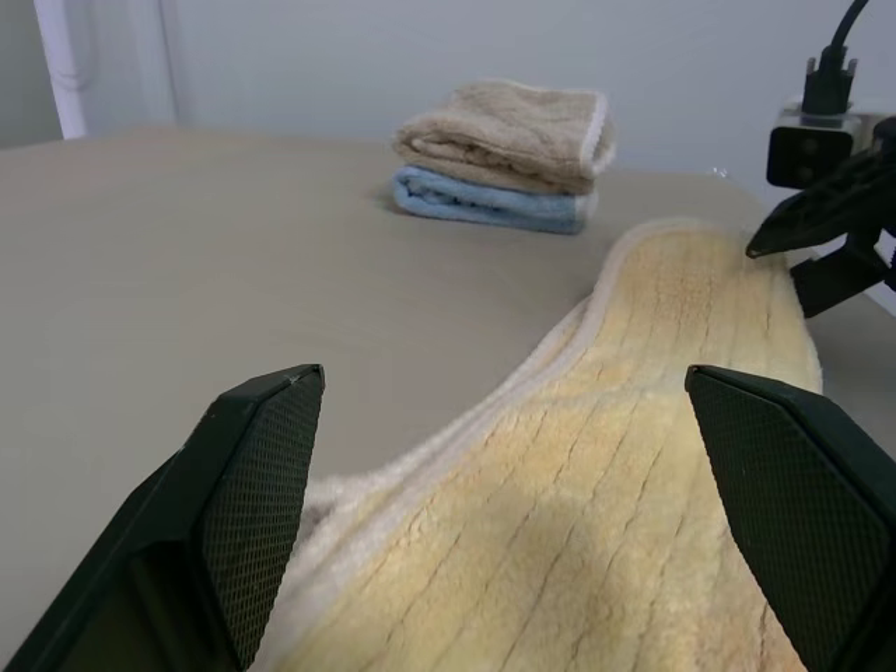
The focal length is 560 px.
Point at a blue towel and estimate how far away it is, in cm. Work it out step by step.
Pixel: (424, 192)
Edge pixels: (394, 187), (588, 215)
Apparent size = sqrt((588 - 394)^2 + (215 - 187)^2) = 196 px
True size ≈ 14.5 cm
Distance from the camera = focal length * true size / apparent size = 560 * 14.5 / 196 = 41.4 cm
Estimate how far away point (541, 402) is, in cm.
19.7
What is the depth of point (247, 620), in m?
0.068
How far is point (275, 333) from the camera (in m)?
0.255
